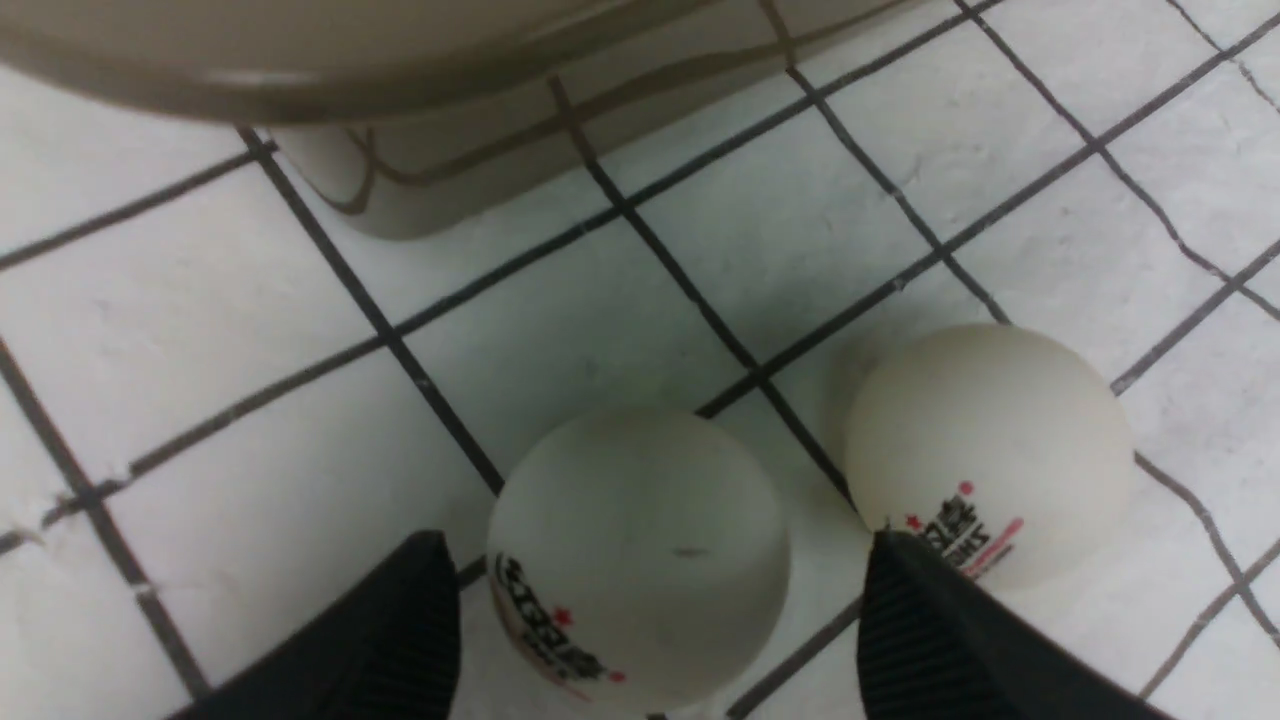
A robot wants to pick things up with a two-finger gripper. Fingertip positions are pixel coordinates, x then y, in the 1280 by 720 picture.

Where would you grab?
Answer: [[835, 323], [1051, 653]]

